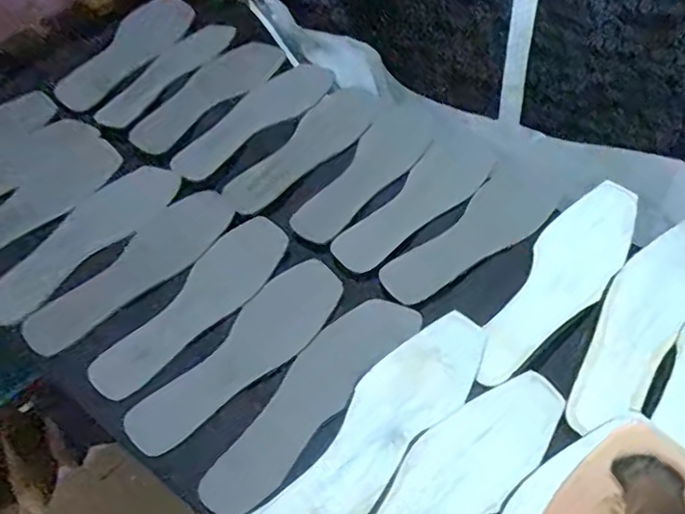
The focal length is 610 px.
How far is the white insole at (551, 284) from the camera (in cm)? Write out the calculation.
Endpoints: (622, 186), (486, 386)
Actual size ≈ 24.1 cm
Apparent size = √((622 - 486)² + (386 - 186)²) = 242 px
Depth = focal length · actual size / apparent size = 610 · 24.1 / 242 = 60.7 cm
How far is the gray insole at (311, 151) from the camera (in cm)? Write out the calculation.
Endpoints: (237, 212), (369, 94)
Actual size ≈ 21.8 cm
Apparent size = √((369 - 237)² + (212 - 94)²) = 177 px
Depth = focal length · actual size / apparent size = 610 · 21.8 / 177 = 75.1 cm
